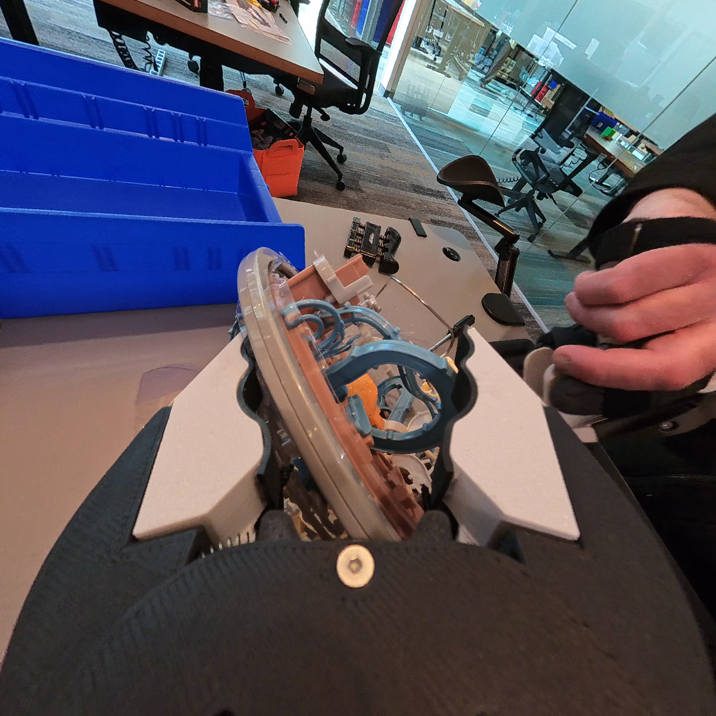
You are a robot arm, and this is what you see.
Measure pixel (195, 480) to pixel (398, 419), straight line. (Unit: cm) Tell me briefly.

Estimated: 13.6cm.

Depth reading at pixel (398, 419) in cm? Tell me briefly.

About 18.8cm from the camera.

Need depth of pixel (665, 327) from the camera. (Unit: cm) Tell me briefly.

Around 16.0cm.

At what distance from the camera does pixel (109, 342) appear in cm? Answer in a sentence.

The camera is 24.2cm from pixel (109, 342).

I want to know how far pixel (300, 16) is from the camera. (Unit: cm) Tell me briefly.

Depth: 322.2cm.

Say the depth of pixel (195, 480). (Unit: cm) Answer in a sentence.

I'd say 6.6cm.

